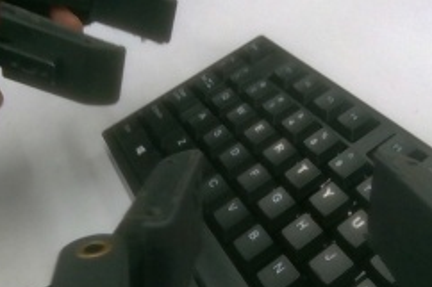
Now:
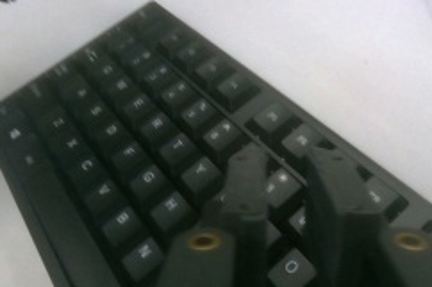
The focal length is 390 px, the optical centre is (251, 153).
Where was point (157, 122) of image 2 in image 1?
[280, 147]
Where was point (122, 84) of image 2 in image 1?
[241, 110]
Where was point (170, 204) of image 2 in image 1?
[301, 224]
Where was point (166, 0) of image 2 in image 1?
[272, 35]
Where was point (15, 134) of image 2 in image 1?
[140, 150]
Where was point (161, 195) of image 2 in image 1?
[290, 215]
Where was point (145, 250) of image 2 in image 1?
[279, 266]
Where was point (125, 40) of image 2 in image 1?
[240, 70]
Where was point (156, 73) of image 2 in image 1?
[274, 102]
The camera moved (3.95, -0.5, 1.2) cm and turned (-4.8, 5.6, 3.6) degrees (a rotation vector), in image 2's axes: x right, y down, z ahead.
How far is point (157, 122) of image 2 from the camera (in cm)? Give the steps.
Match in image 1: (280, 147)
Lens distortion: small
Corrected for the turn = (280, 147) rotated by (4.8, -5.6, -3.6) degrees = (240, 114)
Disparity in x = 240 − 157 = 83 px
Pixels from centre = 240 − 251 = -11 px
Depth = (focal length × move right − pixels from centre × move ahead) ÷ disparity = (390 × 3.95 − (-11) × 1.2) ÷ 83 = (1540.5 − (-13.2)) ÷ 83 = 1553.7 ÷ 83 = 18.7 cm
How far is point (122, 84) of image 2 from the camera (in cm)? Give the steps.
Match in image 1: (241, 110)
Lens distortion: small
Corrected for the turn = (241, 110) rotated by (4.8, -5.6, -3.6) degrees = (198, 78)
Disparity in x = 198 − 122 = 76 px
Pixels from centre = 198 − 251 = -53 px
Depth = (focal length × move right − pixels from centre × move ahead) ÷ disparity = (390 × 3.95 − (-53) × 1.2) ÷ 76 = (1540.5 − (-63.6)) ÷ 76 = 1604.1 ÷ 76 = 21.1 cm
